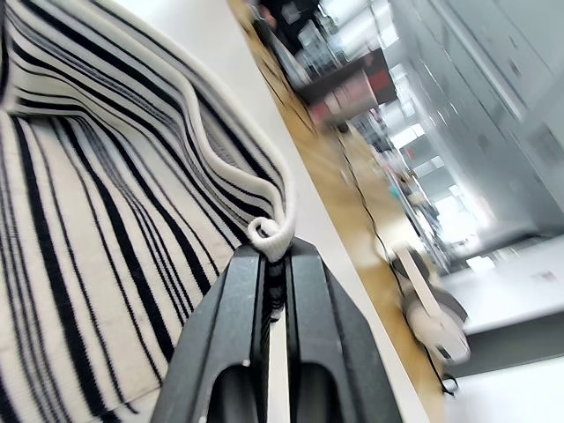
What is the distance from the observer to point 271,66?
0.648 meters

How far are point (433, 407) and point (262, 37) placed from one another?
2.892 feet

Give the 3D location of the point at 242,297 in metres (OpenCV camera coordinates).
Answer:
(-0.009, 0.017, 0.066)

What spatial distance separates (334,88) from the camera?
28.34 inches

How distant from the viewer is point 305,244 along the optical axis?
83 millimetres

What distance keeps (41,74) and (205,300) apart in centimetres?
16.4

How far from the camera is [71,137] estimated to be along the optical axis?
0.506ft

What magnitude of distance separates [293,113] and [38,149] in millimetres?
528

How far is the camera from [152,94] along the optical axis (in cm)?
13.9

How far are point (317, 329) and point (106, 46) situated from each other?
0.160m

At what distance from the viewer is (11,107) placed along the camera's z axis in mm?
138

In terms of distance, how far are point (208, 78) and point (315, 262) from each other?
91 millimetres

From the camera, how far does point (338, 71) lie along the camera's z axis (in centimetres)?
67.6

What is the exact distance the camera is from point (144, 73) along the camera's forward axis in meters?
0.131

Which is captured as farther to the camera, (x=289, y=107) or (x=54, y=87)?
(x=289, y=107)

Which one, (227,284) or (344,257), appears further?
(344,257)

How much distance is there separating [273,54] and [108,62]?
69.8 cm

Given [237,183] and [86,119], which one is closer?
[237,183]

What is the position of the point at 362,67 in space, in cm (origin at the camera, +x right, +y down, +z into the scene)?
(20.4, -39.6, 66.3)

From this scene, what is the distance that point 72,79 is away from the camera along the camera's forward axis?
14.3cm

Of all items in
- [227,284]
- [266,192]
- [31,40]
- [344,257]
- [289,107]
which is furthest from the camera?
[289,107]

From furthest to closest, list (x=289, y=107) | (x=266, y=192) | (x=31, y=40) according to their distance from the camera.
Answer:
(x=289, y=107) > (x=31, y=40) > (x=266, y=192)

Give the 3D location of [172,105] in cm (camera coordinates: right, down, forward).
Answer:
(-5.5, -6.2, 13.6)
